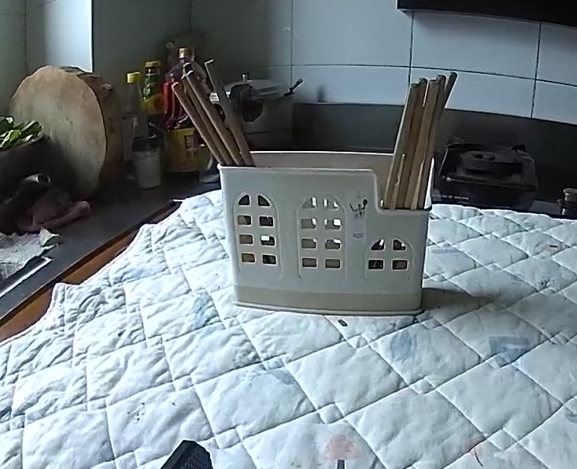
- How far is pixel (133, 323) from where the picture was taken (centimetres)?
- approx. 47.4 cm
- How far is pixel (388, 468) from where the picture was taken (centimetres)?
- approx. 27.9 cm
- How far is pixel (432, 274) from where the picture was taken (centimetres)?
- approx. 52.8 cm
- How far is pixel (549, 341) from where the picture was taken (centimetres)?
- approx. 38.9 cm
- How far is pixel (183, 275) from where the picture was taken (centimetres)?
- approx. 57.2 cm
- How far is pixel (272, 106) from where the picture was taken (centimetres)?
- approx. 117.0 cm
